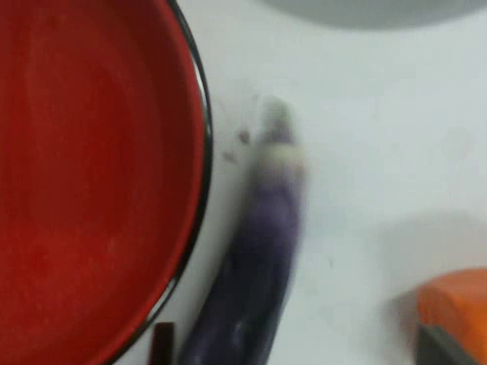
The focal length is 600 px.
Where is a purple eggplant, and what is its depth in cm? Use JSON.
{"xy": [224, 356], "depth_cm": 28.5}
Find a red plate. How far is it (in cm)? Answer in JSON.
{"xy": [43, 134], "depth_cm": 29.0}
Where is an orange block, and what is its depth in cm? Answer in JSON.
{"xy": [467, 302], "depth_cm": 24.8}
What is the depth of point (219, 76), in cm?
28.6
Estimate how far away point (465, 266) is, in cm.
28.1
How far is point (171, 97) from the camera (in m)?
0.27
